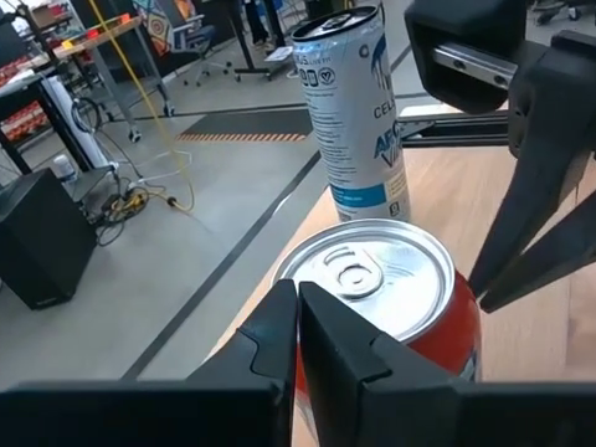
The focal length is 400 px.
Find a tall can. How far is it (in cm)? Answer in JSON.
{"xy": [340, 56], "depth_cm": 23.4}
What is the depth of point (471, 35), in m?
0.155
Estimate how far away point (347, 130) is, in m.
0.261
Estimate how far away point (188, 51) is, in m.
4.859
